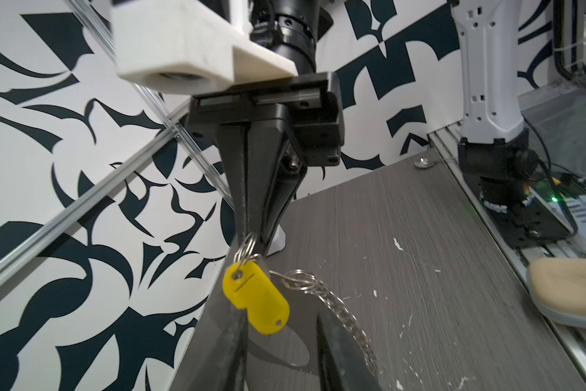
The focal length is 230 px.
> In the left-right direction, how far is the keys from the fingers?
12 mm to the left
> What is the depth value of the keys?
129 mm
